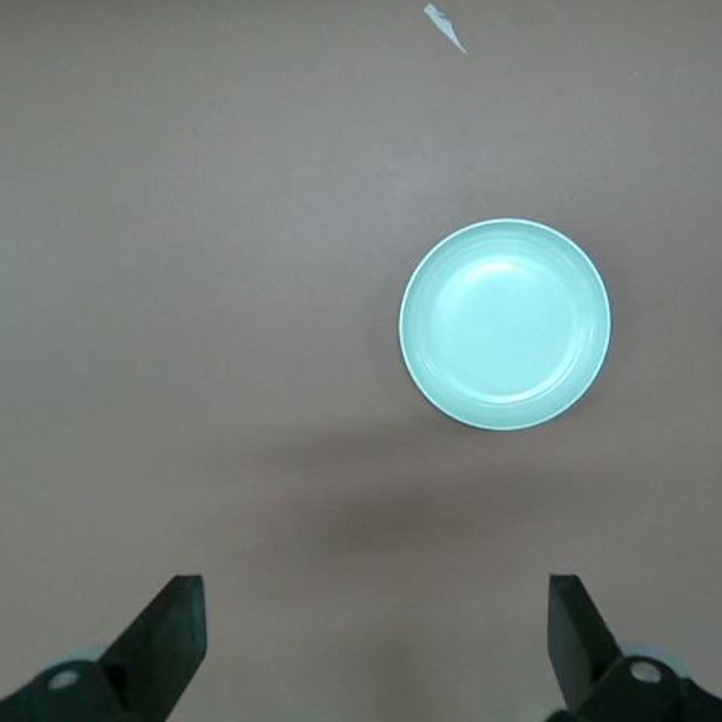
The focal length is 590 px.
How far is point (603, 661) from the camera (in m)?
0.113
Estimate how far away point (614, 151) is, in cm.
54.7
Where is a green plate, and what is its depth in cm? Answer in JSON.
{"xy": [506, 315], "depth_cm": 56.1}
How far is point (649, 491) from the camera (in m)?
0.590
